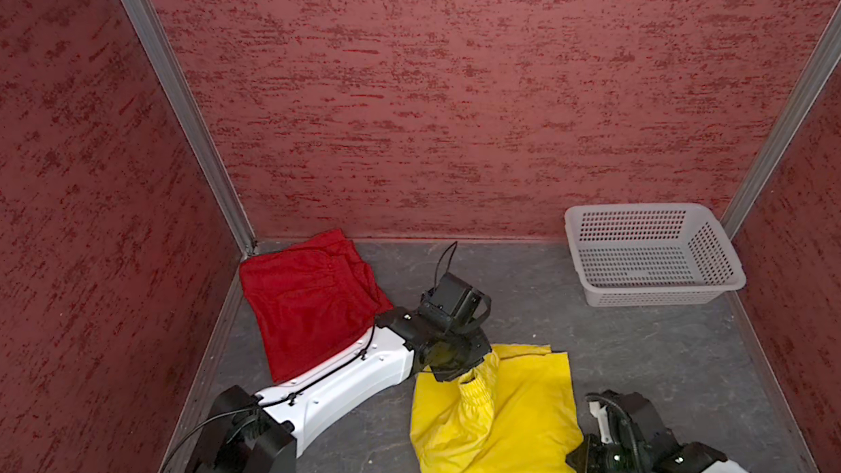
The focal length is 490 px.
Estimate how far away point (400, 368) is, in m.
0.583
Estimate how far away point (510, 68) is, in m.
0.919
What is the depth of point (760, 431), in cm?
93.3
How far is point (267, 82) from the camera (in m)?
0.947
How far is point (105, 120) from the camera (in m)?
0.772
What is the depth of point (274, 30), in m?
0.872
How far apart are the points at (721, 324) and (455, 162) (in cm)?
68.6
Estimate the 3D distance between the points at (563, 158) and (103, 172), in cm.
84.8
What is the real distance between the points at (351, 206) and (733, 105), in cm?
85.4
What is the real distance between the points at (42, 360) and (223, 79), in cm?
58.5
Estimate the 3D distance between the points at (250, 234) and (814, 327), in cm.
127.3
